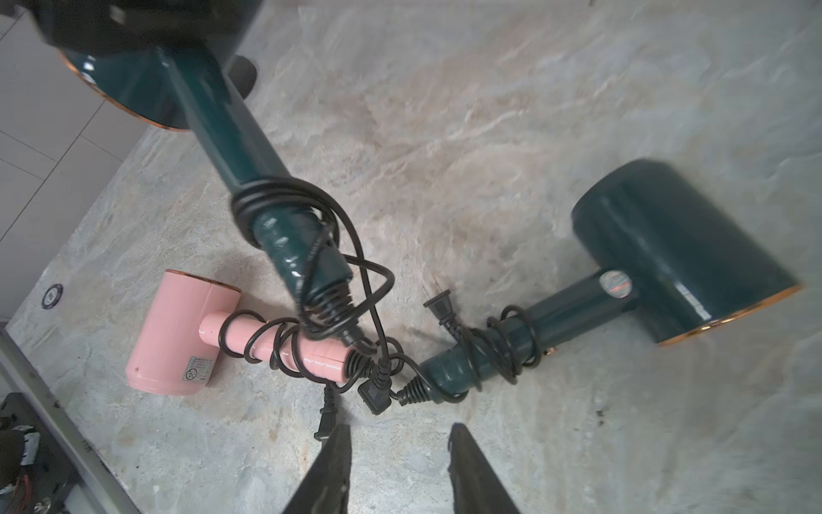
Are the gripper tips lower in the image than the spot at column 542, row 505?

no

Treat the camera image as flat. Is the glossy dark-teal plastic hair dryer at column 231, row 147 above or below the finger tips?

above

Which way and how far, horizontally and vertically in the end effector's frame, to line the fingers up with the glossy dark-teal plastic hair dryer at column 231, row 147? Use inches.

3.5 inches left, 3.0 inches up

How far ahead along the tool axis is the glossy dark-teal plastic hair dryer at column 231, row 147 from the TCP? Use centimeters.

9.8 centimeters

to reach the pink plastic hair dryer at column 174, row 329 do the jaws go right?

no

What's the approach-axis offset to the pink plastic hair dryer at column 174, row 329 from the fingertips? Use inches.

6.6 inches

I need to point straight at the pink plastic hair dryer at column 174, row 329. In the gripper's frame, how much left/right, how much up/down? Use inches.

8.8 inches left, 3.4 inches down

